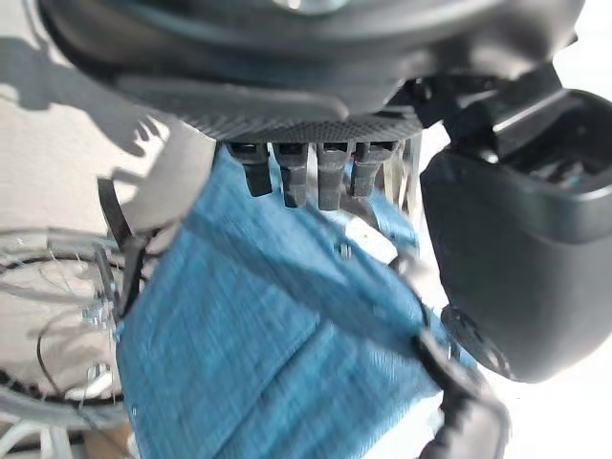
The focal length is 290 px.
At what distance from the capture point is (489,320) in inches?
3.38

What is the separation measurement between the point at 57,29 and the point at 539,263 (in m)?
0.094

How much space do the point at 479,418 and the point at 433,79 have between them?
23.7cm

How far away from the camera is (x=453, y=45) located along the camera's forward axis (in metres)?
0.043

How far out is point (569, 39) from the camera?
4.8 cm

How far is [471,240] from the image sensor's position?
70mm

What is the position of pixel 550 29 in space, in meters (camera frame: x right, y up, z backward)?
(0.034, 0.032, -0.042)

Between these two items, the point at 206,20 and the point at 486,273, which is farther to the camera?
the point at 486,273

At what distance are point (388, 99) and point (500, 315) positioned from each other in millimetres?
63

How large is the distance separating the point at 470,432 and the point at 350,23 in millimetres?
252

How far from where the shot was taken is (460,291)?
0.085 meters

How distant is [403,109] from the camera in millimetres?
68

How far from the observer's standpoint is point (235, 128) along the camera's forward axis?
75mm

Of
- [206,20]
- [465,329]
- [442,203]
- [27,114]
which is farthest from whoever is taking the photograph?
[27,114]

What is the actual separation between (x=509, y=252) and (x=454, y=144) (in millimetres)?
26

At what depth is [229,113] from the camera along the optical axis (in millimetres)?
63

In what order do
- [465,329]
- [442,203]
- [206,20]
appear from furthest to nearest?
[465,329]
[442,203]
[206,20]

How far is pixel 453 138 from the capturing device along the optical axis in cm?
6.2

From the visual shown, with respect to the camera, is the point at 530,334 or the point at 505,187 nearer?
the point at 505,187

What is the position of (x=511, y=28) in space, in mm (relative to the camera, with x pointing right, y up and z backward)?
(28, 31, -41)

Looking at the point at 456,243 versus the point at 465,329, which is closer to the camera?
the point at 456,243

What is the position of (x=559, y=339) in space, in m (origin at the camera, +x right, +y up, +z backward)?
(0.062, -0.026, -0.075)

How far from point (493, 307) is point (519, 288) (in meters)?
0.013
